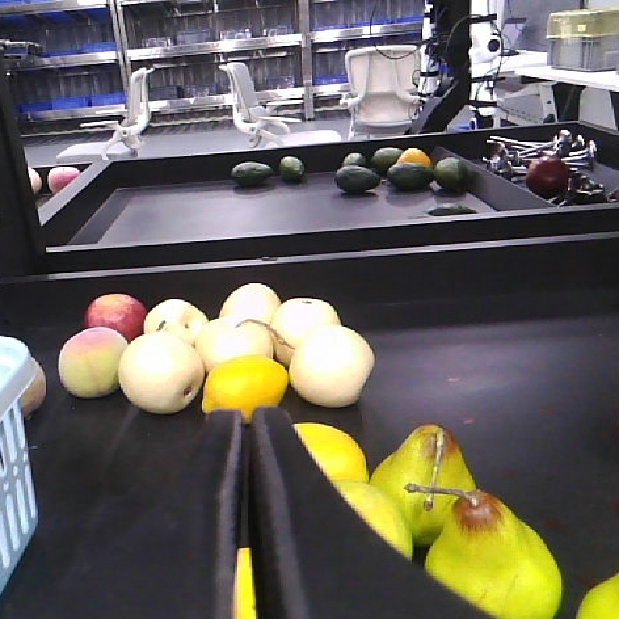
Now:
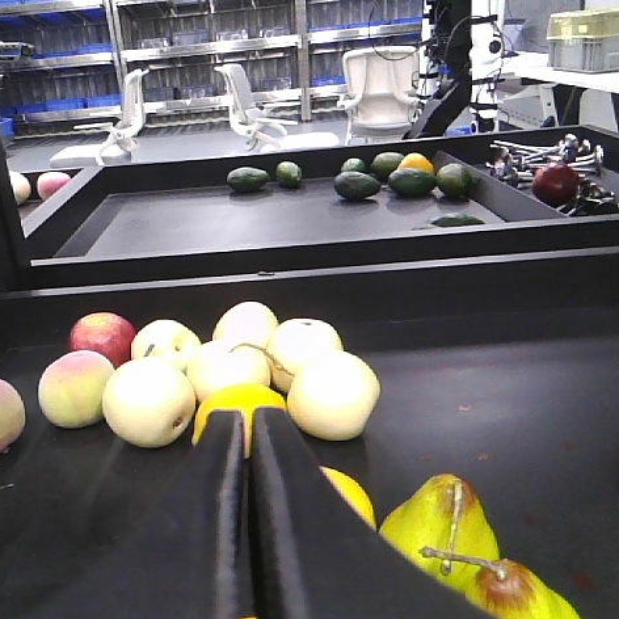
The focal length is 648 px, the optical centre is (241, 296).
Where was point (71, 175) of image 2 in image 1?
[81, 169]
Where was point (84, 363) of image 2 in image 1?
[100, 339]
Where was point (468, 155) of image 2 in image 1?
[466, 150]
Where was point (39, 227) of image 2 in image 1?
[53, 217]
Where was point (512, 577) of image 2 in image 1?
[483, 504]
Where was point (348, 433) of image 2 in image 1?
[345, 400]
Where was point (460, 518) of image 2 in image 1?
[442, 462]
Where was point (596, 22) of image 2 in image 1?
[594, 21]
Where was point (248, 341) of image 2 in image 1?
[252, 318]
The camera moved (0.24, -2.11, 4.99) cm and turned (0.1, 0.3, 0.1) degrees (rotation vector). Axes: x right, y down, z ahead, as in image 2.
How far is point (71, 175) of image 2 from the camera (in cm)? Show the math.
Match in image 1: (81, 169)
Lens distortion: small
Without the rotation = (81, 169) rotated by (-0.1, -0.3, -0.1) degrees = (77, 170)
Shift in x = 77 - 71 = 6 px, too small to triangulate
Depth by eye ≈ 159.3 cm
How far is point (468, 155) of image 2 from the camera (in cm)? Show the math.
Match in image 1: (466, 150)
Lens distortion: small
Without the rotation = (466, 150) rotated by (-0.1, -0.3, -0.1) degrees = (462, 151)
Shift in x = 462 - 468 = -6 px, too small to triangulate
Depth by eye ≈ 154.7 cm
